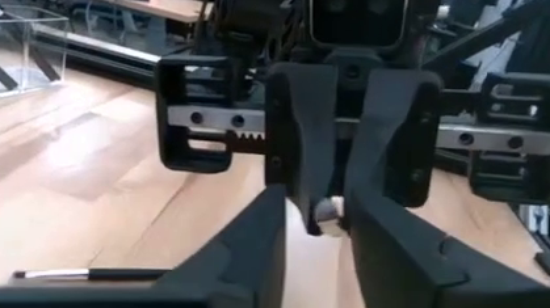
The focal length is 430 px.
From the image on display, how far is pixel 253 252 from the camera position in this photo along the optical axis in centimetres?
7.1

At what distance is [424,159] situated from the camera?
176 mm

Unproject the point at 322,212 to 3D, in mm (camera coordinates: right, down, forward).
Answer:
(13, 17, 122)

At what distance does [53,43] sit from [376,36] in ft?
1.305

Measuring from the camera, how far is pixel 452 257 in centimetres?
6.7

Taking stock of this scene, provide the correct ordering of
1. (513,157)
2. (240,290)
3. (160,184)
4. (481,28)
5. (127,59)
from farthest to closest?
(127,59), (481,28), (160,184), (513,157), (240,290)

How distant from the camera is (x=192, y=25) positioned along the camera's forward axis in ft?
5.778

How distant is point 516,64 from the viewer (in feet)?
1.593

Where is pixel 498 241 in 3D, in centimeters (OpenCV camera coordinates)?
(21.1, 8.3, 40.2)

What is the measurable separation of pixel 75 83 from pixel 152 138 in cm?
16.7

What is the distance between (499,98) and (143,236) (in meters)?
0.228

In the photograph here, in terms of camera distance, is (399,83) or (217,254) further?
(399,83)

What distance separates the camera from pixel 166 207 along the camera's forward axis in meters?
0.325

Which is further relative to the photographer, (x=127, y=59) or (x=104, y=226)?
(x=127, y=59)

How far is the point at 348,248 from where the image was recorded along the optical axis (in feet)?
1.090

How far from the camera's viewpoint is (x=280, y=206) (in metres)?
0.092

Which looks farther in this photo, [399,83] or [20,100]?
[20,100]

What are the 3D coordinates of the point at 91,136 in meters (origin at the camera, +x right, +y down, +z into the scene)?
(-0.172, -0.016, 0.399)

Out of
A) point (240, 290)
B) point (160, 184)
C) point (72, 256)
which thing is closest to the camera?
point (240, 290)

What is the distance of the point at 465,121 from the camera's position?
0.192 m

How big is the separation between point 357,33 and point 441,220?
0.275 m

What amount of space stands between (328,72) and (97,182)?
0.758 feet

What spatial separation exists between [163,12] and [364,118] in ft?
5.692
